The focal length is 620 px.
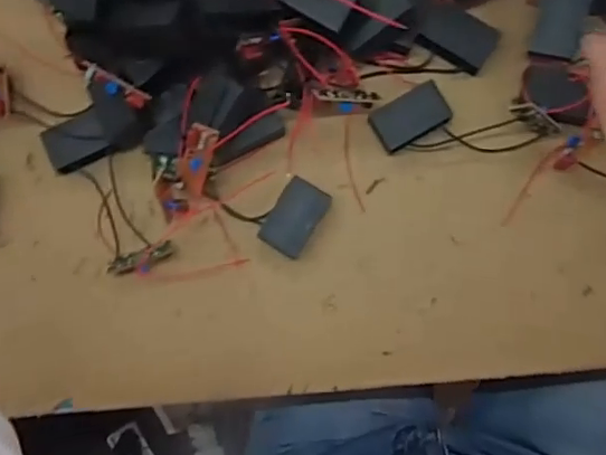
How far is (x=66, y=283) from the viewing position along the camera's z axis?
42.3 centimetres

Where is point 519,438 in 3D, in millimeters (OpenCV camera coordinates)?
(193, 189, 561)

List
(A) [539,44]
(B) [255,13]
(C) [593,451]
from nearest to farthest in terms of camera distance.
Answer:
(B) [255,13]
(A) [539,44]
(C) [593,451]

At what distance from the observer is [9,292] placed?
42.4 cm

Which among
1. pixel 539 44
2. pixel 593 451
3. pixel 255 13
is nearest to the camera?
pixel 255 13

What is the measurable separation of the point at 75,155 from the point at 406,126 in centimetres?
22.0

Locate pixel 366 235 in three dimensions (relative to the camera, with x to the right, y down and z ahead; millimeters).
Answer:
(42, 5, 418)

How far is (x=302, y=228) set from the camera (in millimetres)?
406

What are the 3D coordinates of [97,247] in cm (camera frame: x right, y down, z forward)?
(-13.9, 1.4, 42.2)

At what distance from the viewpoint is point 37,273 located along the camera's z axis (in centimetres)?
42.5

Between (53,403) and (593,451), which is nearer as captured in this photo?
(53,403)

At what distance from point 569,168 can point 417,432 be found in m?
0.270

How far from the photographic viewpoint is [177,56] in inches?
15.03

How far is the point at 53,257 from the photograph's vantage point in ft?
1.397

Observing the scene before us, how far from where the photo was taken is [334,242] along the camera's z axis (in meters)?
0.417

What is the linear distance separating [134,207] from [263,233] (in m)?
0.093

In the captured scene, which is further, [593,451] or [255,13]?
[593,451]

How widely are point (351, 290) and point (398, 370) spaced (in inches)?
2.37

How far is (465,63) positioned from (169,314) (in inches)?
10.18

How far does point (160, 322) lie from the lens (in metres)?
0.417

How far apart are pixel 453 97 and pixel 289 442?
348mm

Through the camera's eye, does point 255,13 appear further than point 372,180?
No

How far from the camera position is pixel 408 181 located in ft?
1.374
